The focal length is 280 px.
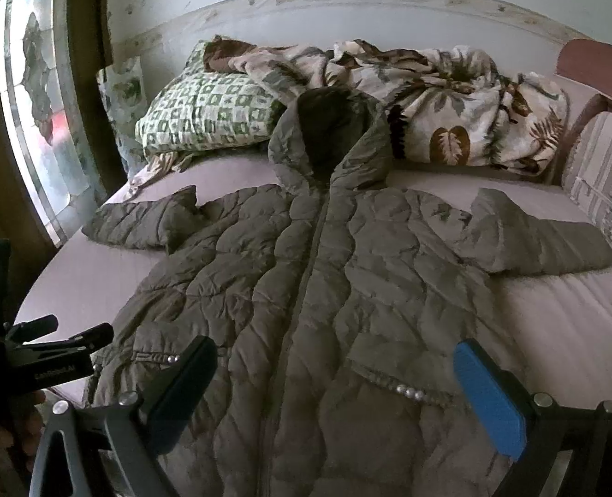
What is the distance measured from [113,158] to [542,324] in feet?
4.919

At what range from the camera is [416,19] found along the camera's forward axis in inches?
25.93

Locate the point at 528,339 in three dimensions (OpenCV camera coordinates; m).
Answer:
(0.288, 0.120, 0.274)

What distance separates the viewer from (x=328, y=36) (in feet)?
2.535

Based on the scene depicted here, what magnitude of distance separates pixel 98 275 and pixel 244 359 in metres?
0.402

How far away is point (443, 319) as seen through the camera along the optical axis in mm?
279

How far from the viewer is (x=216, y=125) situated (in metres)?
0.690

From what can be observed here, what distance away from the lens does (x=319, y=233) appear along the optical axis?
463 mm

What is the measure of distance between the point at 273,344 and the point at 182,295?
0.152 meters

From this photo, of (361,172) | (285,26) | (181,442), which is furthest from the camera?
(285,26)

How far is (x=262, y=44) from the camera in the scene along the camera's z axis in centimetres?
83.4

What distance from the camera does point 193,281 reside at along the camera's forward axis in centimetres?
37.4

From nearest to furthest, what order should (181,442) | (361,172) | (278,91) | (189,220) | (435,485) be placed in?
1. (435,485)
2. (181,442)
3. (189,220)
4. (361,172)
5. (278,91)

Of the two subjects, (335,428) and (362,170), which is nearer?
(335,428)

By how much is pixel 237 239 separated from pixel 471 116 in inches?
25.20

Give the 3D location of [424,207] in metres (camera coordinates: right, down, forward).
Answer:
(0.213, -0.076, 0.480)

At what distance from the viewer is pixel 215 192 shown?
2.177 ft

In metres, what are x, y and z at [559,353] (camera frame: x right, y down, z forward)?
(0.330, 0.140, 0.243)

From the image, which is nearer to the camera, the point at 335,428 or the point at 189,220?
the point at 335,428

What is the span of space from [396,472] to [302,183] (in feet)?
1.636

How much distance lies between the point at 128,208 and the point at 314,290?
0.545 meters

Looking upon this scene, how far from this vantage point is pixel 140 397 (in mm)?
69

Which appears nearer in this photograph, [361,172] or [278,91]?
[361,172]
